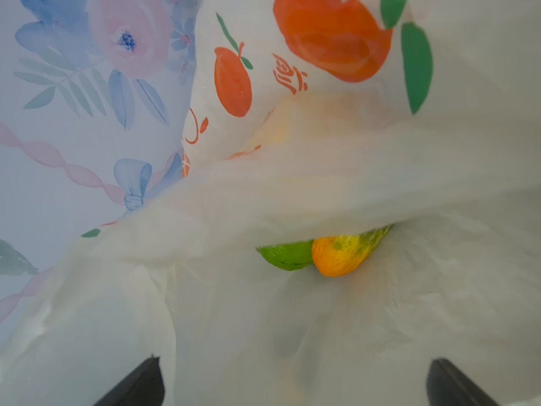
How much lateral travel brings the tool tip in line with the bright green fruit located at x=285, y=257?
=> 0.007 m left
How far forward must the end effector still travel before its fingertips come level with the bright green fruit located at x=285, y=257?
=> 0.149 m
